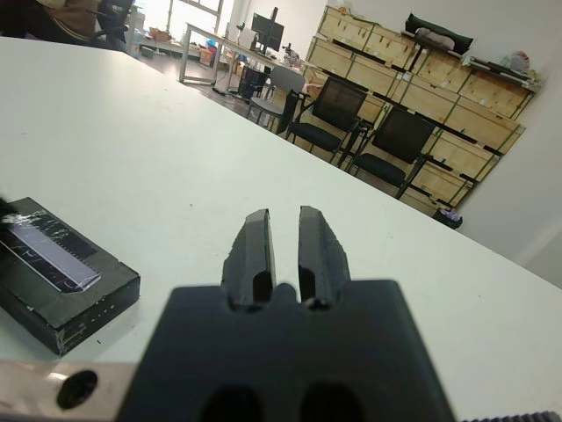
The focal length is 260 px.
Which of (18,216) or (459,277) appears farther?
(459,277)

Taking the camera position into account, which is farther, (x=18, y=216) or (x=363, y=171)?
(x=363, y=171)

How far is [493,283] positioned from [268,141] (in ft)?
1.66

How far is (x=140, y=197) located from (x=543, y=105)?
10.941 ft

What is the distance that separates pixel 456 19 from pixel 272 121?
6.779 feet

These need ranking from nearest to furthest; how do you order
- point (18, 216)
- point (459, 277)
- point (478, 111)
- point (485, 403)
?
point (18, 216), point (485, 403), point (459, 277), point (478, 111)

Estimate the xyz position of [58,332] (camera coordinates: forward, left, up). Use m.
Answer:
(0.135, 0.123, -0.057)

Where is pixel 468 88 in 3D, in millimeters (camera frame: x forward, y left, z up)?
(2544, -1757, 1351)

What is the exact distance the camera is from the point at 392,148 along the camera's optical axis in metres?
2.58

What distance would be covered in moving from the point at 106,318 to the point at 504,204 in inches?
124.46

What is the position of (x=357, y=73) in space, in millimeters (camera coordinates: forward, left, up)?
(2887, -749, 1685)

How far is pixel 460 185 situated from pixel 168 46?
427.5 centimetres

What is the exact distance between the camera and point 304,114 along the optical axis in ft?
9.32

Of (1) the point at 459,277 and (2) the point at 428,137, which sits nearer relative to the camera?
(1) the point at 459,277

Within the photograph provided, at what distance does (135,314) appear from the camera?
17.9 centimetres

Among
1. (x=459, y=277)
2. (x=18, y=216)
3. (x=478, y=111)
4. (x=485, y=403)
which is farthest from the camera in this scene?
(x=478, y=111)

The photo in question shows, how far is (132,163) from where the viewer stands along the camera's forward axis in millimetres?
323

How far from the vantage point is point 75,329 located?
0.478ft

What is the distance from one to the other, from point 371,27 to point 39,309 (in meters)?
3.49

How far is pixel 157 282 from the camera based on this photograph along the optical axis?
205 millimetres

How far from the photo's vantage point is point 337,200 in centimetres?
47.0

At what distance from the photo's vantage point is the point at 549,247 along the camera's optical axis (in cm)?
227.1

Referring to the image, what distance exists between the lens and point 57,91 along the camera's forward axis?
15.91 inches
